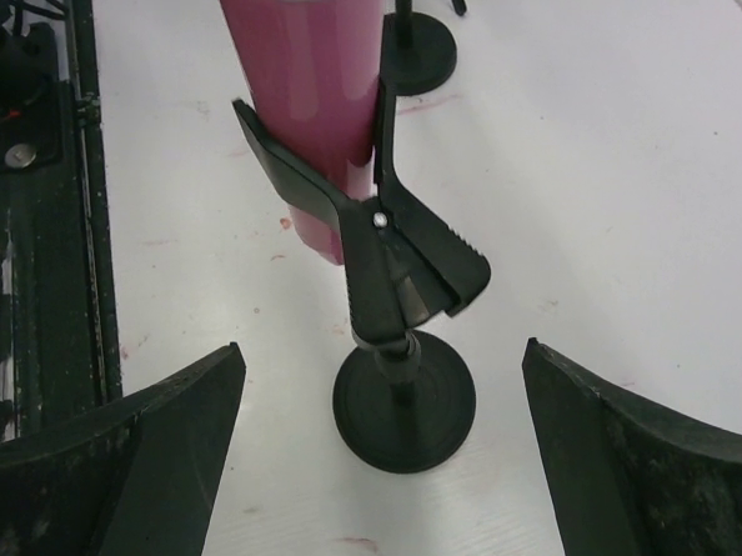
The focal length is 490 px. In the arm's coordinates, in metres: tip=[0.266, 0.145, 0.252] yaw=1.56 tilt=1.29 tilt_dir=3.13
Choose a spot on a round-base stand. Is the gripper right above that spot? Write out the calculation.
Round-base stand: pixel (404, 430)
Where the gripper would land: (383, 357)
Offset right in the picture ≈ 0.006 m
Offset up in the picture ≈ 0.010 m, ignoring height (the point only appears below the landing spot because of the viewpoint)
Picture right, in the arm's axes = (cos(yaw), sin(yaw)) = (cos(1.56), sin(1.56)) = (0.011, 1.000)
Picture up, in the arm's axes = (-sin(yaw), cos(yaw)) = (-1.000, 0.011)
Move = offset right × picture right + offset up × picture up = 0.006 × (0.011, 1.000) + 0.010 × (-1.000, 0.011) = (-0.010, 0.006) m
Target = tip + move = (0.266, 0.145) + (-0.010, 0.006) = (0.256, 0.151) m
Distance to move = √((-0.010)² + 0.006²) = 0.012 m
Lined up (within 0.02 m)? 0.012 < 0.02, so yes
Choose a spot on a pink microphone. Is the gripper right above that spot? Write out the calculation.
Pink microphone: pixel (306, 43)
Where the gripper would land: (383, 357)
Offset right in the picture ≈ -0.016 m
Offset up in the picture ≈ 0.059 m
Picture right, in the arm's axes = (cos(yaw), sin(yaw)) = (cos(1.56), sin(1.56)) = (0.011, 1.000)
Picture up, in the arm's axes = (-sin(yaw), cos(yaw)) = (-1.000, 0.011)
Move = offset right × picture right + offset up × picture up = -0.016 × (0.011, 1.000) + 0.059 × (-1.000, 0.011) = (-0.059, -0.015) m
Target = tip + move = (0.266, 0.145) + (-0.059, -0.015) = (0.207, 0.130) m
Distance to move = √((-0.059)² + (-0.015)²) = 0.061 m
Lined up (within 0.02 m)? 0.061 ≥ 0.02, so no
